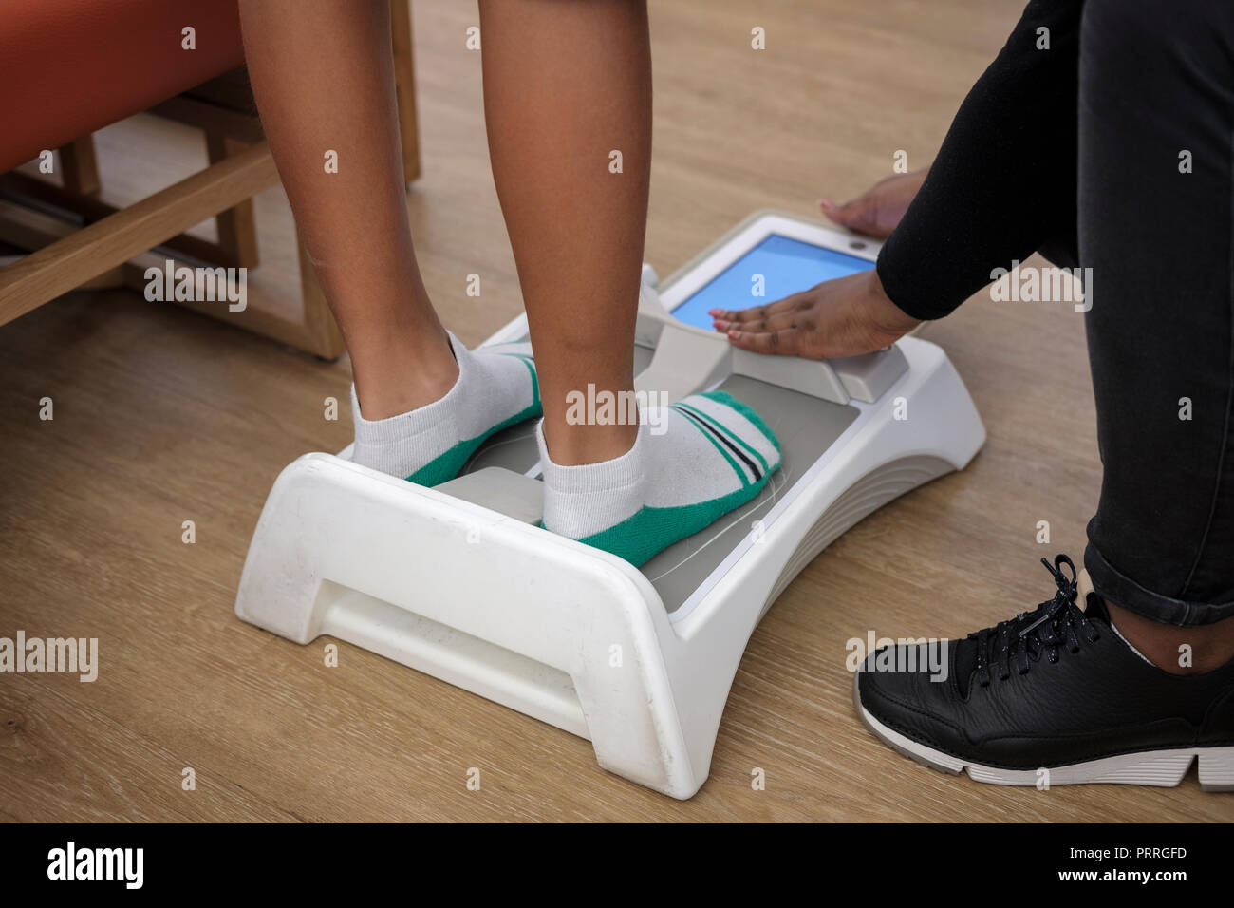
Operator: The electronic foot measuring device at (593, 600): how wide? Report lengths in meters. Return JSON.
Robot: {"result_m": 0.352}
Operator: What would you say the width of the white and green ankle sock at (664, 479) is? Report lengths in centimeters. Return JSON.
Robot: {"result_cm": 8.3}
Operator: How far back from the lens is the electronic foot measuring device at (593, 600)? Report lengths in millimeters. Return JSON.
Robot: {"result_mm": 1272}
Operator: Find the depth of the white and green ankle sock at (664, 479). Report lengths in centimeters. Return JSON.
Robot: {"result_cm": 136.7}
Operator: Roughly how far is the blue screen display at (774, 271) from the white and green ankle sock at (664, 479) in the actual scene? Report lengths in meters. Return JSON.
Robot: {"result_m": 0.443}
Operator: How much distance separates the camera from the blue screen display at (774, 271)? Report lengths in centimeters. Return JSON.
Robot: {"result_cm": 175.6}
